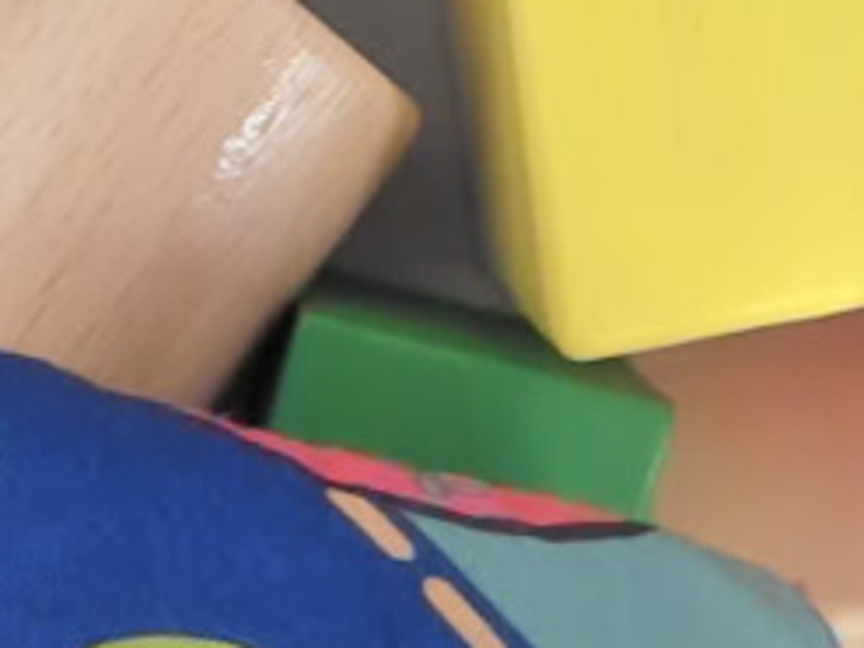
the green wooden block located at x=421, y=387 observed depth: 6.0 inches
